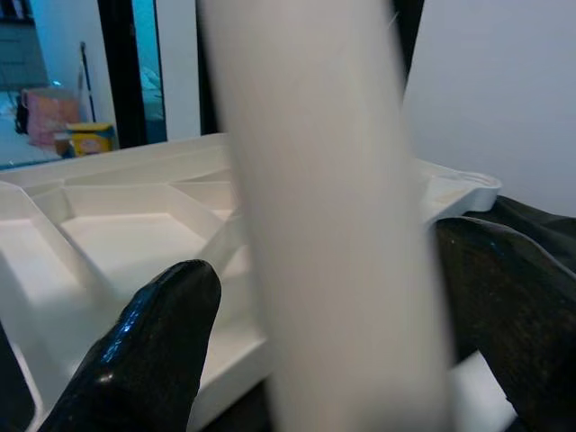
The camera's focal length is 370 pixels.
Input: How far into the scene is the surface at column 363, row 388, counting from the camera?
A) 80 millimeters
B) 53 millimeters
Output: A
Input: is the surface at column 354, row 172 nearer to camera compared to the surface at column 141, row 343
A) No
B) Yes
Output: A
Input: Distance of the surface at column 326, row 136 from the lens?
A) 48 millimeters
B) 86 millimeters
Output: B
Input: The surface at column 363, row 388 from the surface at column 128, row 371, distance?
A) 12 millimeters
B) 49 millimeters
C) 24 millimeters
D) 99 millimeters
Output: B
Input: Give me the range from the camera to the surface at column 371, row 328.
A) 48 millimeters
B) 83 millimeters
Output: B
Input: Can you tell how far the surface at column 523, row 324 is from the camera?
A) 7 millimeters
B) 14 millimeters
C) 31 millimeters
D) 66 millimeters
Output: D
